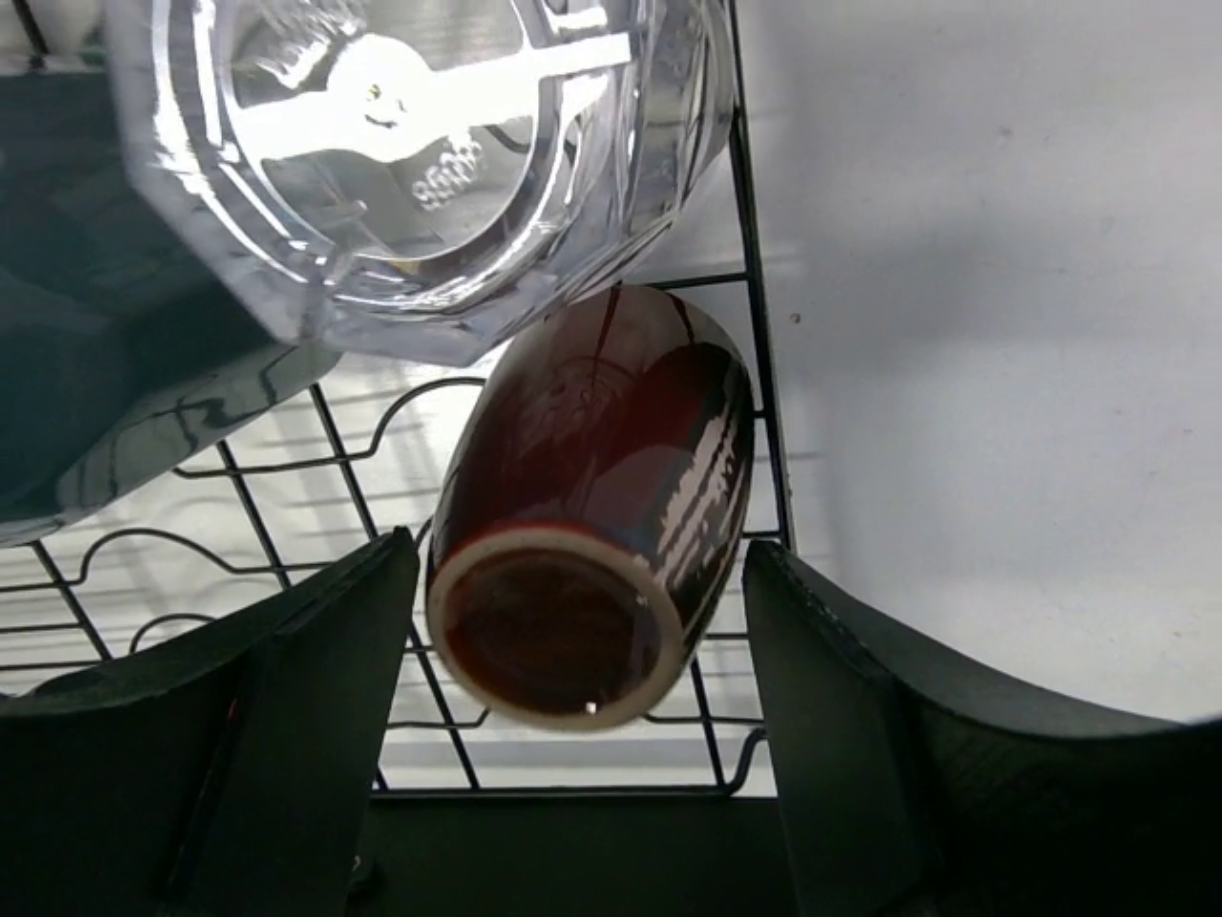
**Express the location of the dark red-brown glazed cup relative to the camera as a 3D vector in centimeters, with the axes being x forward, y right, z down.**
11.5, -0.2, 0.4

